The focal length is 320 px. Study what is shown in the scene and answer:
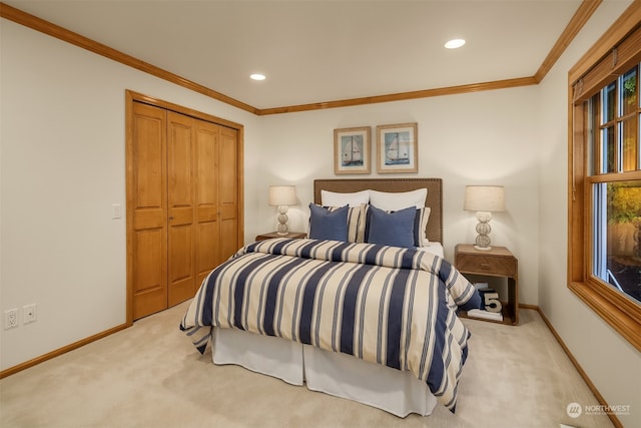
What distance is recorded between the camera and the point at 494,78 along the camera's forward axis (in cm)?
332

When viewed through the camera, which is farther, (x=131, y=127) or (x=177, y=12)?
(x=131, y=127)

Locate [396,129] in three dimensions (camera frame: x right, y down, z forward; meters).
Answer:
(0.91, -1.02, 3.88)

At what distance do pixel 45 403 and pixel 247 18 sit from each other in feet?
8.84

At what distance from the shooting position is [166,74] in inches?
124

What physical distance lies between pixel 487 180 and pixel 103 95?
378 cm

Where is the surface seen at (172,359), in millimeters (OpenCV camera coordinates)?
(-1073, 1055, 2332)

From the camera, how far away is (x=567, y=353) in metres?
2.35

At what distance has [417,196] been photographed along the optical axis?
3.52 meters

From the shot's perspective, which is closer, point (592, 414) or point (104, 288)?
point (592, 414)

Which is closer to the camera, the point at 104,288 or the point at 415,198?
the point at 104,288

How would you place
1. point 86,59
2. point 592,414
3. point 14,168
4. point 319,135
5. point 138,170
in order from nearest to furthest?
1. point 592,414
2. point 14,168
3. point 86,59
4. point 138,170
5. point 319,135

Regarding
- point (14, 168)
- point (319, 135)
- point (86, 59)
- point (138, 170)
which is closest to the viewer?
point (14, 168)

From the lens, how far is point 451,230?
367 centimetres

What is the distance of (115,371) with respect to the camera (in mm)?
2178

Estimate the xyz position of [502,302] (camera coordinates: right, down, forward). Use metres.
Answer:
(1.94, 0.94, 3.42)

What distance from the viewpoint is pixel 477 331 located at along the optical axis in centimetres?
283

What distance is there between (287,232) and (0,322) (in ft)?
9.51

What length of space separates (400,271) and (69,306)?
2496 millimetres

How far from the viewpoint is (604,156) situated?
207 centimetres

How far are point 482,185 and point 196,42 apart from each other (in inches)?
116

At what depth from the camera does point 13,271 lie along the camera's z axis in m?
2.15

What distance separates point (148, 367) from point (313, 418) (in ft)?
4.15
